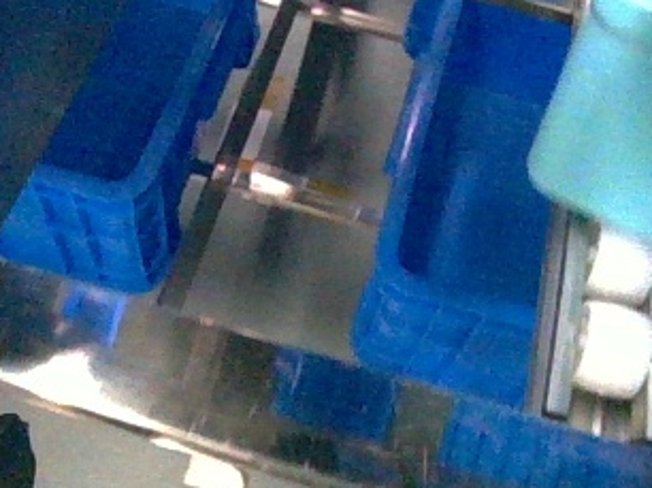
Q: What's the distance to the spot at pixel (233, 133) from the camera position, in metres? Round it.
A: 0.76m
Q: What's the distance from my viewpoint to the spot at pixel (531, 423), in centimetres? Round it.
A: 27cm
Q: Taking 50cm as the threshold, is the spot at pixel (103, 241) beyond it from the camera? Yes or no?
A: yes
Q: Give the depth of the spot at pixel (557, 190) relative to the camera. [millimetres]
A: 281mm
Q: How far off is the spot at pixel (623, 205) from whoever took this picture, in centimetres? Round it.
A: 27cm
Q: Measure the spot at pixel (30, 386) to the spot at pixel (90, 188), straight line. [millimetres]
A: 315mm
